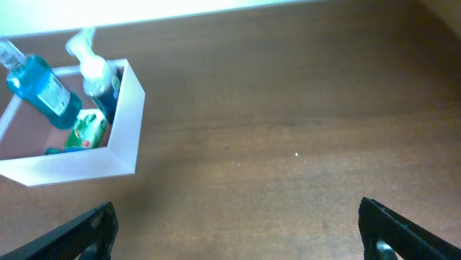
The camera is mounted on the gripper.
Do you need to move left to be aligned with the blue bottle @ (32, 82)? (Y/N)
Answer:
Y
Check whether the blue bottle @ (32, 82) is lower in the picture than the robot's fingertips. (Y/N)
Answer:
N
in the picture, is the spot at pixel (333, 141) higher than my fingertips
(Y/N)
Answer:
Y
